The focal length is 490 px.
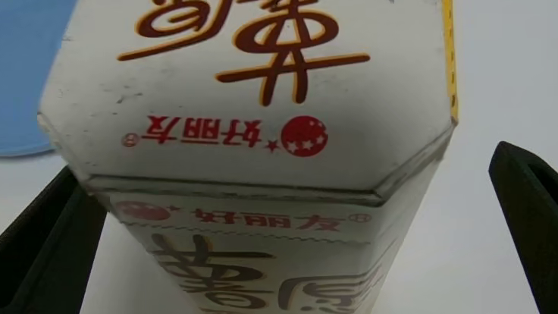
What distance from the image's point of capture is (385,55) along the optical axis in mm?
69

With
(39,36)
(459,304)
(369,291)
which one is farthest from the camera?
(39,36)

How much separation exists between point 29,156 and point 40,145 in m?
0.02

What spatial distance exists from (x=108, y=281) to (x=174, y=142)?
236 millimetres

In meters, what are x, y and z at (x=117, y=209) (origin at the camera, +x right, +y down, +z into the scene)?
(-0.024, 0.008, 0.072)

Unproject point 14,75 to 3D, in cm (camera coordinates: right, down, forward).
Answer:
(-19.5, -6.0, 35.5)

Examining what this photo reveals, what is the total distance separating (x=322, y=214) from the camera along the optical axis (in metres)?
0.07

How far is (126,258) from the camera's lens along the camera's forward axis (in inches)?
11.02

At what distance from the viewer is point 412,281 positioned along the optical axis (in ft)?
0.87

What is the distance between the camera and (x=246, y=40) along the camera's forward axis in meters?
0.07

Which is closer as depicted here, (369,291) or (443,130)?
(443,130)

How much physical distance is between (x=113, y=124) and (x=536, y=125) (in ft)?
1.02

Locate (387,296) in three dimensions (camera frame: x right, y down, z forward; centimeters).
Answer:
(5.8, 7.5, 26.2)

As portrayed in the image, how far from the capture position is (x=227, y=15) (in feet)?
0.25

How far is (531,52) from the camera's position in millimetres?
348

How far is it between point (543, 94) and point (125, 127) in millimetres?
328

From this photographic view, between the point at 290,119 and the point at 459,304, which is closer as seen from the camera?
the point at 290,119

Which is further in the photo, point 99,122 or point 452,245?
point 452,245

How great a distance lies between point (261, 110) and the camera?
0.07m

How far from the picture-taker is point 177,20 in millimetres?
75

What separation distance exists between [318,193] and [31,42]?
37.7cm

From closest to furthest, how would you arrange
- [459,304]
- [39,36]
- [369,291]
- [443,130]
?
[443,130]
[369,291]
[459,304]
[39,36]
